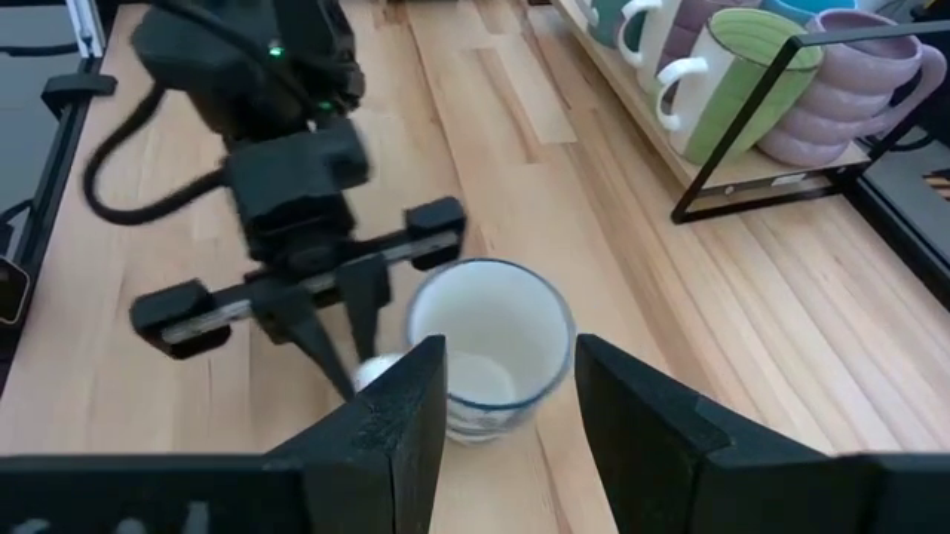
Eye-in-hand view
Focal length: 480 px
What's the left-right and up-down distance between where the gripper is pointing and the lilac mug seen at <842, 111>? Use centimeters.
right by 28.4, then up by 4.0
